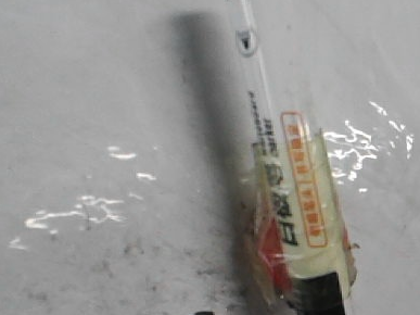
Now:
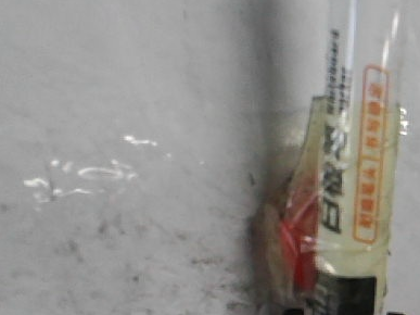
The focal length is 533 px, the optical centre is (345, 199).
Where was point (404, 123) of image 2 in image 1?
[369, 149]
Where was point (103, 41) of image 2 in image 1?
[121, 105]
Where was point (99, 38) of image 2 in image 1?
[118, 103]
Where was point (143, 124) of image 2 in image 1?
[155, 166]
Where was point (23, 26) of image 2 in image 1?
[61, 99]
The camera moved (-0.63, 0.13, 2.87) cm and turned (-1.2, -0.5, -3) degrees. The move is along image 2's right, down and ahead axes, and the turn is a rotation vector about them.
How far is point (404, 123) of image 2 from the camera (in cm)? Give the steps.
Match in image 1: (369, 149)
Lens distortion: small
Without the rotation = (369, 149) rotated by (1.2, 0.5, 3) degrees = (377, 139)
Parallax in x = 377 - 404 = -27 px
Pixels from centre = 377 - 345 = 32 px
Depth = (focal length * move right - pixels from centre * move ahead) / parallax = (533 * (-0.63) - 32 * 2.87) / (-27) = (-335.79 - 91.84) / (-27) = -427.63 / (-27) = 15.8 cm
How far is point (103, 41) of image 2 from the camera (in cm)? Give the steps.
Match in image 1: (121, 105)
Lens distortion: small
Without the rotation = (121, 105) rotated by (1.2, 0.5, 3) degrees = (131, 82)
Parallax in y = 82 - 41 = 41 px
Pixels from centre = 82 - 199 = -117 px
Depth = (focal length * move down - pixels from centre * move ahead) / parallax = (533 * 0.13 - (-117) * 2.87) / 41 = (69.29 - (-335.79)) / 41 = 405.08 / 41 = 9.9 cm
